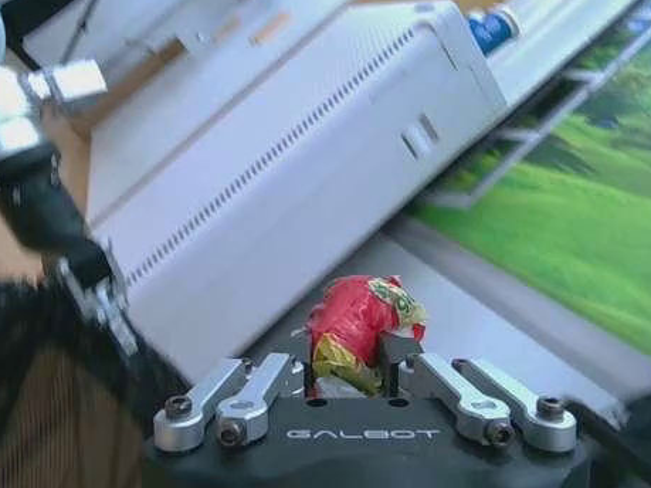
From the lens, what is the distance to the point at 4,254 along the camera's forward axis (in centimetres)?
118.1

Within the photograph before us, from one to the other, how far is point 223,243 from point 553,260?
0.673m

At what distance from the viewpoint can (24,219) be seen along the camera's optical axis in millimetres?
379

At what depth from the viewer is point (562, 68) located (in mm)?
1593

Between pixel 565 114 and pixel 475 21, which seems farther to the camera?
pixel 565 114

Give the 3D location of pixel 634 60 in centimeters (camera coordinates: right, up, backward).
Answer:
(80.6, 48.0, -143.7)

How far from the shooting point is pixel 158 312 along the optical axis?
1.123 meters

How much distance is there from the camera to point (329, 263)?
1231 millimetres

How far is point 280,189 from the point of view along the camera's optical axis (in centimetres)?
112.7

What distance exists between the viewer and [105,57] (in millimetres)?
3116

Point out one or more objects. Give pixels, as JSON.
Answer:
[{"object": "wrapper", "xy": [362, 322]}]

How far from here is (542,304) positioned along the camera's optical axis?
108.6 cm

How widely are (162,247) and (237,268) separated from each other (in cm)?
15.7

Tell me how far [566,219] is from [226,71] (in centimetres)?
123.7

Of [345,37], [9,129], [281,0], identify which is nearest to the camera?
[9,129]

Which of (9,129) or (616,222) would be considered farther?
(616,222)

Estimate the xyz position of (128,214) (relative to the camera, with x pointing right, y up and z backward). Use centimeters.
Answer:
(-51.2, 7.6, -143.3)

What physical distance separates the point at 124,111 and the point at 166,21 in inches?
34.31
